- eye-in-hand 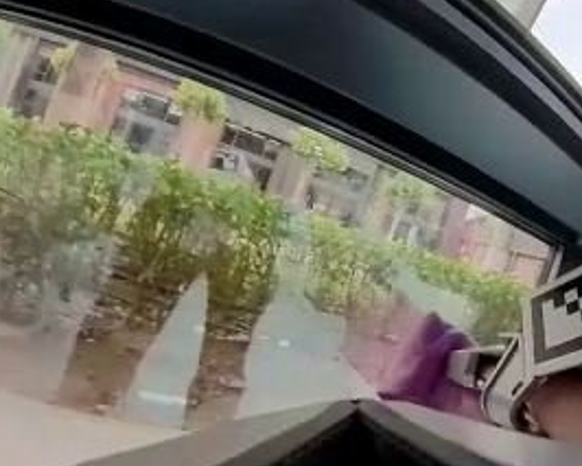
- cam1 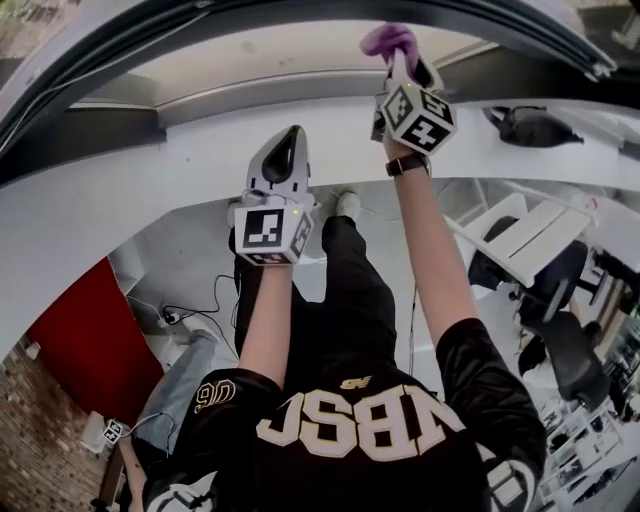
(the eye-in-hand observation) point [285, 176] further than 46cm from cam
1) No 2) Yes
1
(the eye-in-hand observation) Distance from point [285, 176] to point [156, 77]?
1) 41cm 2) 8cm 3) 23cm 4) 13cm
4
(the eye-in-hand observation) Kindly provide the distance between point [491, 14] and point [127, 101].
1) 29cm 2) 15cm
1
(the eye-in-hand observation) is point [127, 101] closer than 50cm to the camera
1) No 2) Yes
2
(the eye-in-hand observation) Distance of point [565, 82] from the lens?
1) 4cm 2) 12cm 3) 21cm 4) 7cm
3
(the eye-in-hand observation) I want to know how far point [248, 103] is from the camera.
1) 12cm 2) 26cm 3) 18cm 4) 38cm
2
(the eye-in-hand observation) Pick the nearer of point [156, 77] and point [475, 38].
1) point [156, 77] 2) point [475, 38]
2
